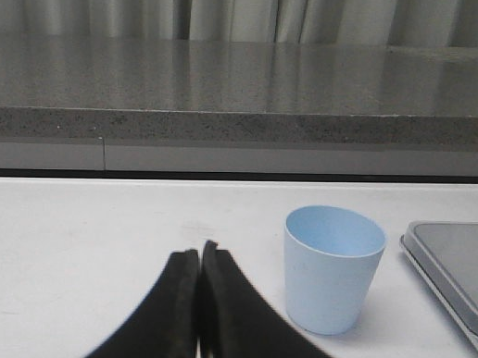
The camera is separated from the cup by 32 cm.
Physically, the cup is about 10 cm in length.
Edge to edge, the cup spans 7 cm.
